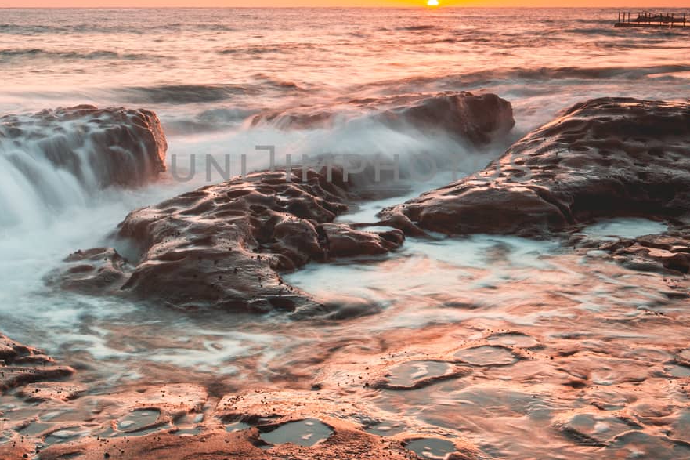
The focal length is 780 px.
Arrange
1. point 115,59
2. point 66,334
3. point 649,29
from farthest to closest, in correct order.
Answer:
point 649,29 > point 115,59 > point 66,334

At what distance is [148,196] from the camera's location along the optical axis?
1025 centimetres

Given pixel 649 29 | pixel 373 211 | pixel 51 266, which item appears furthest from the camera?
pixel 649 29

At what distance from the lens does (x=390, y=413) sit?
13.3 ft

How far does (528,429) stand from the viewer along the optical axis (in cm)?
386

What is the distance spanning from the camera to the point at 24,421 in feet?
13.2

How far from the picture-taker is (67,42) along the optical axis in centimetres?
4065

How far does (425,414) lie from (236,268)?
2.70 metres

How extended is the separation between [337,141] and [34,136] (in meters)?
4.36

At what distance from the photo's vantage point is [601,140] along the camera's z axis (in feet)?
32.2

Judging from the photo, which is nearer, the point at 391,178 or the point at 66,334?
the point at 66,334

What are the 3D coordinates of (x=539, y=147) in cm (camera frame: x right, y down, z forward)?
(251, -107, 1002)

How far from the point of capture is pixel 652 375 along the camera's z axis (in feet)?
14.7

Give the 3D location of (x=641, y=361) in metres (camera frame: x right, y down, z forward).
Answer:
(1.75, 0.77, 4.69)

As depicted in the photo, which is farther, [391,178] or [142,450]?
[391,178]

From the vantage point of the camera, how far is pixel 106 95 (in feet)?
66.9

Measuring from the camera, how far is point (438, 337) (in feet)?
17.1

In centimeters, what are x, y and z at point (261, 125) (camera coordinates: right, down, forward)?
(-166, -209, 1544)

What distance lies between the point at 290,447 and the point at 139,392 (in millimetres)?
1170

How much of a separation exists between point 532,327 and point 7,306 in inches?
157

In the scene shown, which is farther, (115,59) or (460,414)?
(115,59)

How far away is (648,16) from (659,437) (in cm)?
7956

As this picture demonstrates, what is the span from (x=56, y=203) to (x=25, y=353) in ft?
15.5
